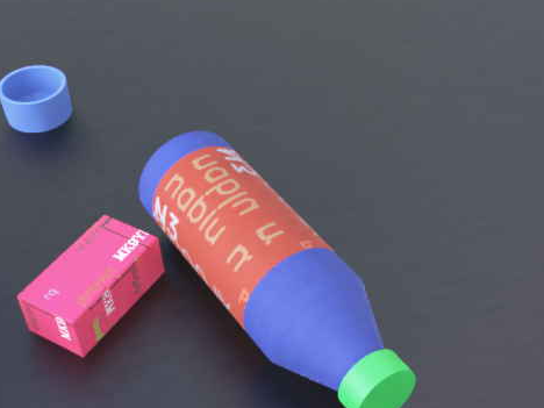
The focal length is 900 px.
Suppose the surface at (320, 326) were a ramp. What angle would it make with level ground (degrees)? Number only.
34

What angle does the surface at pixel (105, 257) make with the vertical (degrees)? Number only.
90

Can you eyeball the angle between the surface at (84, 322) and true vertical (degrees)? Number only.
1

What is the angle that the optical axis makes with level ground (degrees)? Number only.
42

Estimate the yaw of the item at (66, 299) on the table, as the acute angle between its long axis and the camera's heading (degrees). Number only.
35

